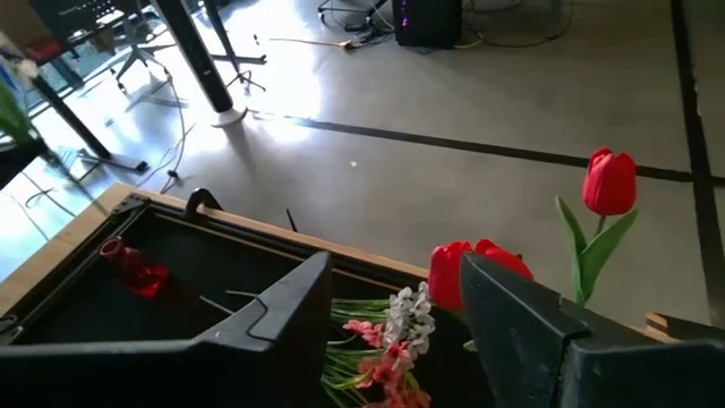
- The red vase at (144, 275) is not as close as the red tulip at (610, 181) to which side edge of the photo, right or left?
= right
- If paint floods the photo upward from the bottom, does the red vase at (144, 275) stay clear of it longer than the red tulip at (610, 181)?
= no
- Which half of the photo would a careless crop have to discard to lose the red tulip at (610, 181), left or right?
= right
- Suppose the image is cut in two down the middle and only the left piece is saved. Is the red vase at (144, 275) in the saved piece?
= yes
